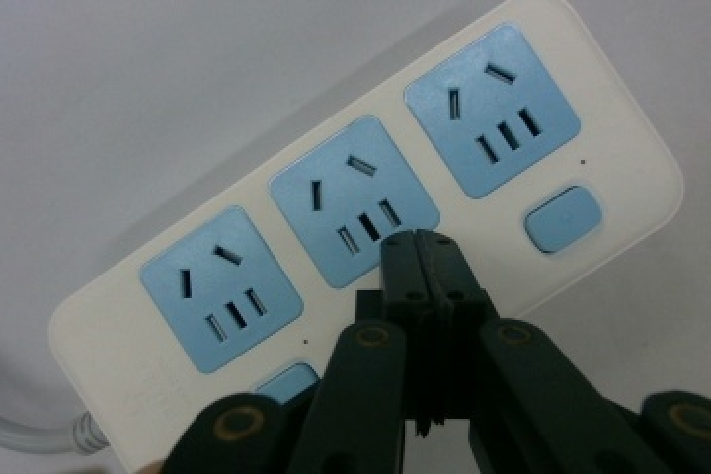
- I'm curious how long the small blue button near (567,216) is.
(1) 3.2 cm (2) 1.8 cm
- (2) 1.8 cm
- Can I get the width of the small blue button near (567,216)?
- 1.1 cm
- Range to the power strip near (498,151)?
(1) 10.9 cm (2) 21.1 cm (3) 40.7 cm (4) 5.6 cm
- (1) 10.9 cm
- What is the distance between the camera and the small blue button near (567,216)?
(1) 10.7 cm (2) 21.1 cm
- (1) 10.7 cm
